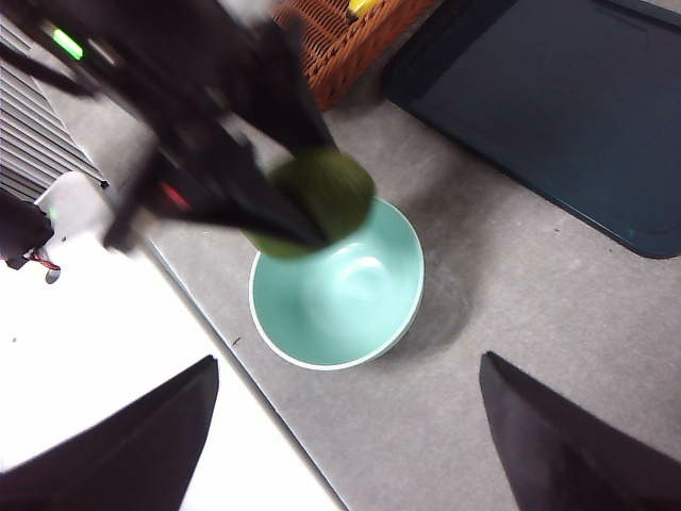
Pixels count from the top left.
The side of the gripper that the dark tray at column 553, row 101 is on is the right.
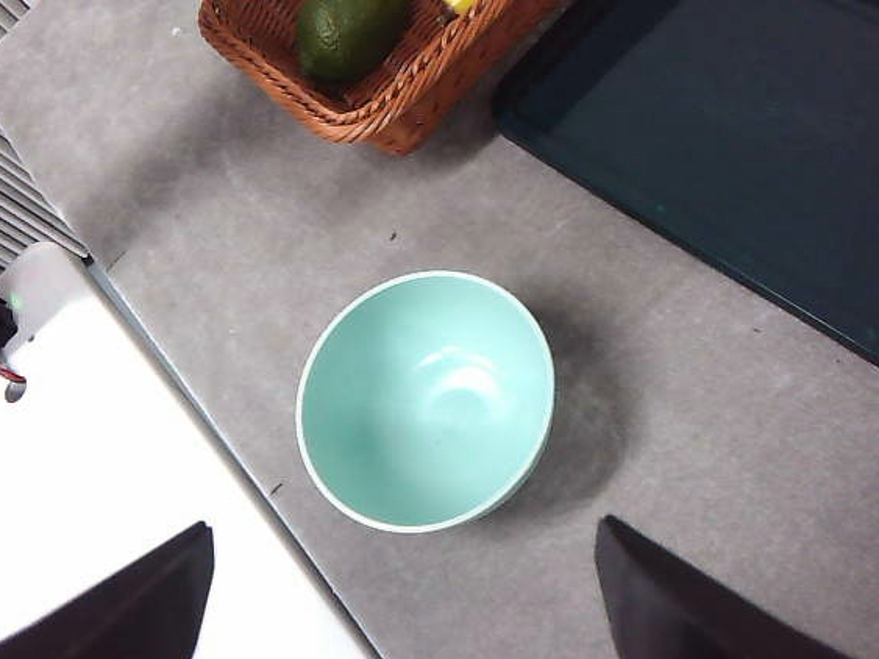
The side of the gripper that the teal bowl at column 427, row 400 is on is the right.
